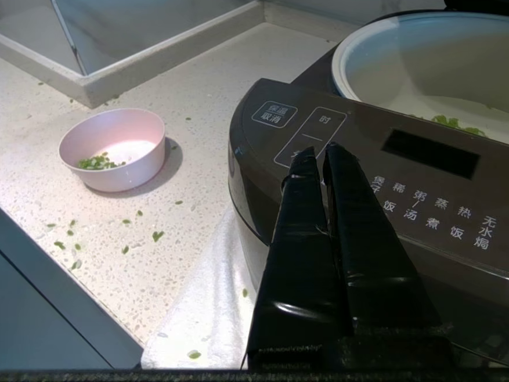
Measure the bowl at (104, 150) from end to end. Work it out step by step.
Physical size ≈ 11.9 cm
Endpoints: (58, 150), (164, 150)
Apparent size = 164 - 58 = 106 px
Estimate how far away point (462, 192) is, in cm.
15.8
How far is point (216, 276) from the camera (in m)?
0.344
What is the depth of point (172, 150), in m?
0.485
